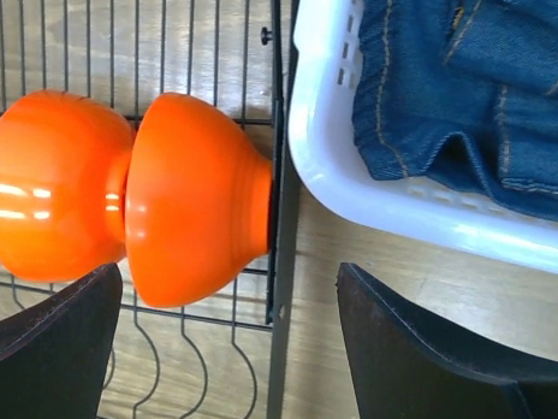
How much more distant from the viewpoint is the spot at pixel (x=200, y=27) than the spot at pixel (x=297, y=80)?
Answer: 11.2cm.
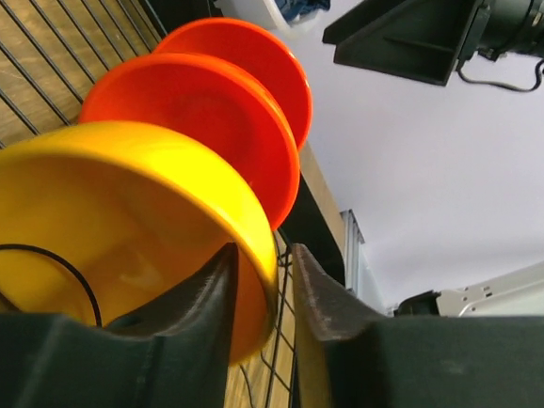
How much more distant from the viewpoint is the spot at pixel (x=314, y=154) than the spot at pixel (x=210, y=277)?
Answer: 65.0cm.
